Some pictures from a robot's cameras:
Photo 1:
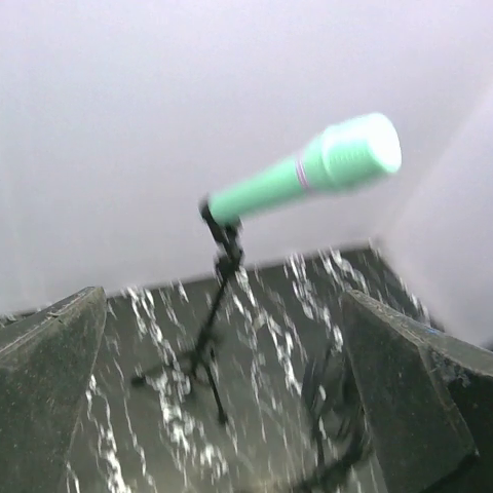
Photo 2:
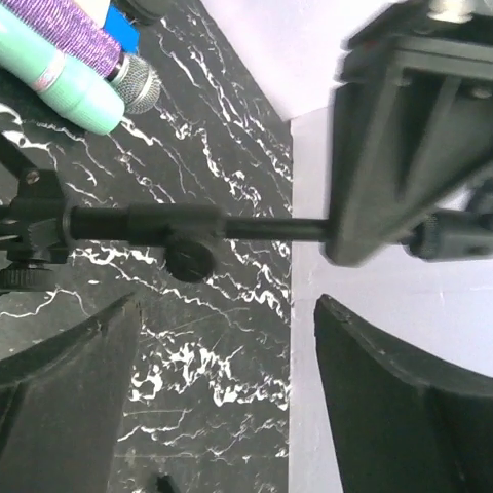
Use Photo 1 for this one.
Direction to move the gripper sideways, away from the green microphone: left.
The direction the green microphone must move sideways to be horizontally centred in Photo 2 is right.
